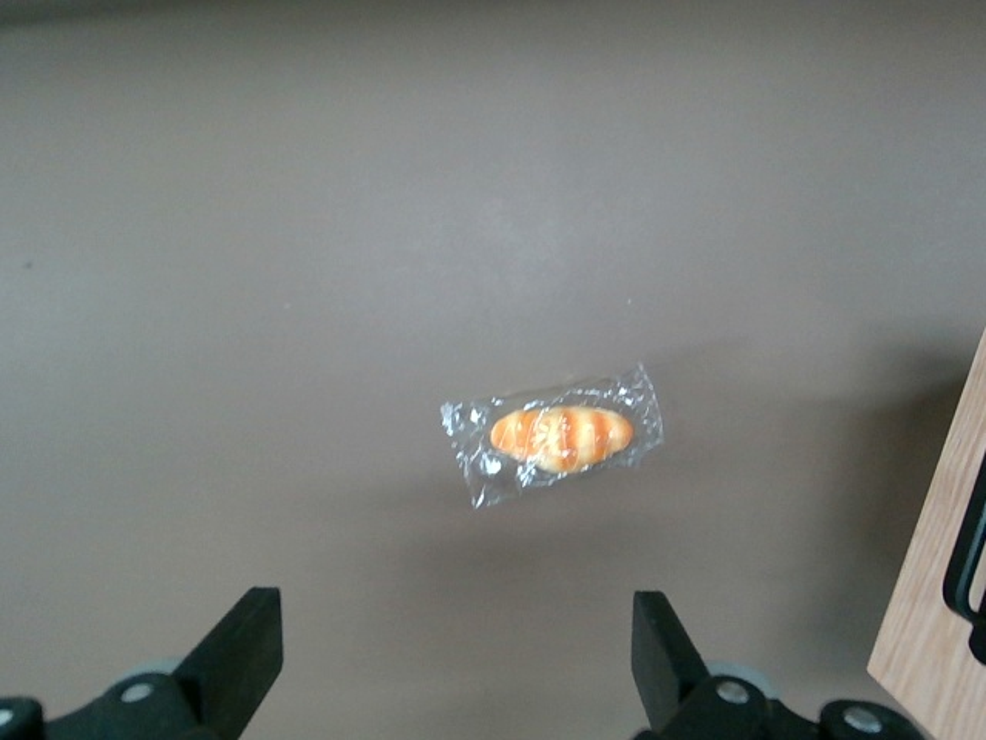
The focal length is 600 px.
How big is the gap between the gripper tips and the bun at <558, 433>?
Around 40.2 centimeters to the bun at <558, 433>.
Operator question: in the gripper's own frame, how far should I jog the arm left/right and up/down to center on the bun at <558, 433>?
The gripper should go 7.2 centimeters right and 6.5 centimeters down.
